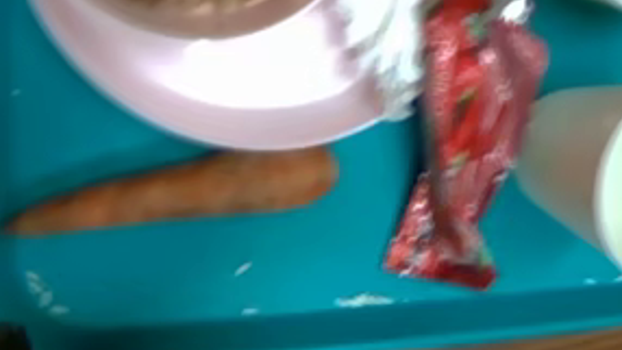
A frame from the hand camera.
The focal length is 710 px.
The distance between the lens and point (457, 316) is 12.9 inches.
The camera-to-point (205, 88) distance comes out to 11.0 inches.
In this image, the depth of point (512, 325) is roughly 12.9 inches.
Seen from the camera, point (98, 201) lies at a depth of 10.7 inches.
